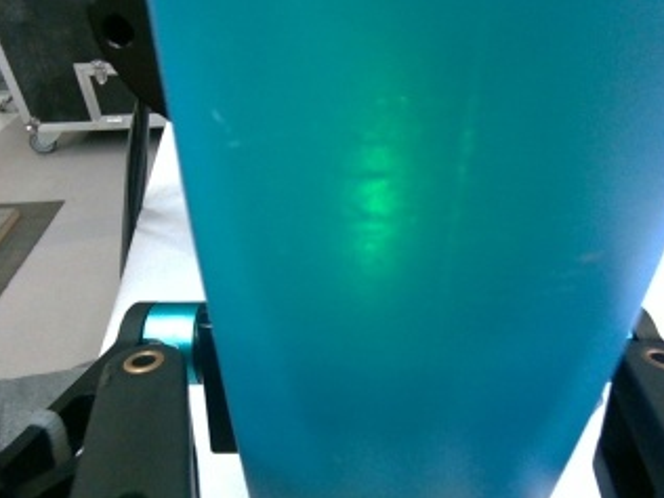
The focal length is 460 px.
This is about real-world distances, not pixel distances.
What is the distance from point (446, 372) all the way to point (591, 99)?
33mm

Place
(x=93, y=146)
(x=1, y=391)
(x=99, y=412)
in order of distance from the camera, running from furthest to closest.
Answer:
(x=93, y=146) → (x=1, y=391) → (x=99, y=412)

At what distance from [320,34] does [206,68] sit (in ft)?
0.037

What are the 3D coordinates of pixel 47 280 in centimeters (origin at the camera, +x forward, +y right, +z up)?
(127.8, -81.2, -9.0)

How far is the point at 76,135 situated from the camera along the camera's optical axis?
2032 millimetres

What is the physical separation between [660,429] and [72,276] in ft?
4.804

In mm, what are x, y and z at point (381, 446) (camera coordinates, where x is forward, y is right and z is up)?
(62, 7, -27)

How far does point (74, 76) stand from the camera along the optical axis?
165.8 centimetres

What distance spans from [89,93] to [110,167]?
0.281 metres

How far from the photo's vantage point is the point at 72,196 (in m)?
1.630

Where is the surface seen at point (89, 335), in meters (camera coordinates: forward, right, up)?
(1.122, -0.607, -0.215)

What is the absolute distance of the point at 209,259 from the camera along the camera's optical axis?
0.054 m

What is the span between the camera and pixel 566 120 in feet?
0.132

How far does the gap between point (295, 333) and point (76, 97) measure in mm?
1997

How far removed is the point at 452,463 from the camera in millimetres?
64

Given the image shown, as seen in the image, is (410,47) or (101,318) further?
(101,318)

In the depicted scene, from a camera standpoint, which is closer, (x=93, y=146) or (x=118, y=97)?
(x=118, y=97)

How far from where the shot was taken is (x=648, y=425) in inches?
2.54

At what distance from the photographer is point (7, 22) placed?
152.4 cm

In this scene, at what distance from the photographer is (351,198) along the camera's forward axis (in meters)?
0.044

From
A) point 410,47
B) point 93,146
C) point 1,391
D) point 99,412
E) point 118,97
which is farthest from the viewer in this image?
point 93,146

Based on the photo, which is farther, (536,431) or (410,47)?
(536,431)

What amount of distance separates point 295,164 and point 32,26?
1.970 metres
